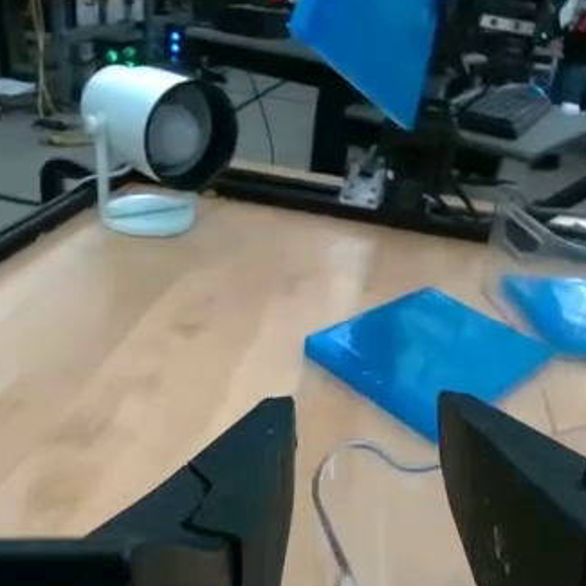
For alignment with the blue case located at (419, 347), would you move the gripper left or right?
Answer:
Right, as far as I can tell.
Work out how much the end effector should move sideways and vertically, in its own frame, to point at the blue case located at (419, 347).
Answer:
Move 7.9 centimetres right and 14.2 centimetres down.
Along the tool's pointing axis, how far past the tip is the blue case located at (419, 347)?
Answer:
34.6 centimetres in the pointing direction.
